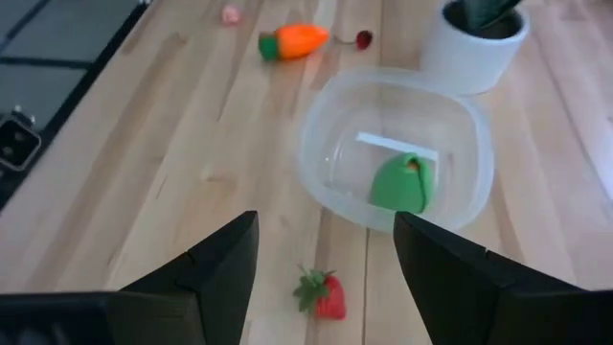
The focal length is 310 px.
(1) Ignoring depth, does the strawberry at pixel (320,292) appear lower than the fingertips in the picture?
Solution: yes
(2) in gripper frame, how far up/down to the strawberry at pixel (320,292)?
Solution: 4.3 inches down
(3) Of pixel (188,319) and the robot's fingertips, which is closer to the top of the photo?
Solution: the robot's fingertips
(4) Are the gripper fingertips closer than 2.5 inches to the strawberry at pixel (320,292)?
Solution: no
